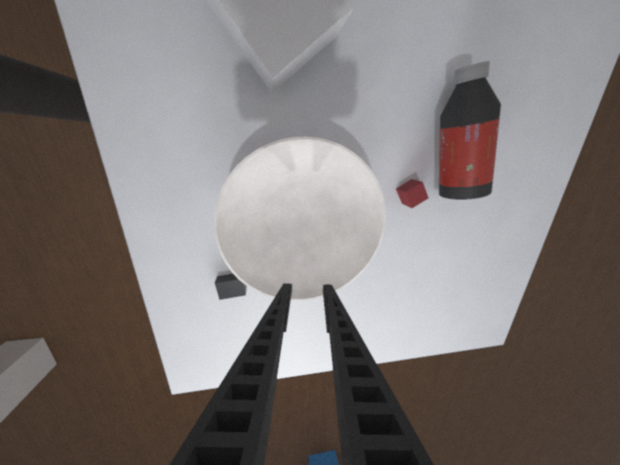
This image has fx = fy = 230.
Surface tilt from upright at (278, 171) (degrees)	48
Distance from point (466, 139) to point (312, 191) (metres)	0.171
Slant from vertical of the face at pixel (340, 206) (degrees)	50
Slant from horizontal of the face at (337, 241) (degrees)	43
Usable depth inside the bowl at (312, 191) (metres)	0.055
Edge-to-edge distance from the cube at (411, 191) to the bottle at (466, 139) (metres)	0.017
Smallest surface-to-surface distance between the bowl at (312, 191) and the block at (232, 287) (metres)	0.034
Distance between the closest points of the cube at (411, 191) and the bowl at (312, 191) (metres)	0.051
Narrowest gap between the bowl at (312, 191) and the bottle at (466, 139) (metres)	0.093
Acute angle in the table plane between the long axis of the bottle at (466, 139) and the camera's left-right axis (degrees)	79
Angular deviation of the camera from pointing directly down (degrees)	23
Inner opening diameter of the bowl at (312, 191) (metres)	0.170
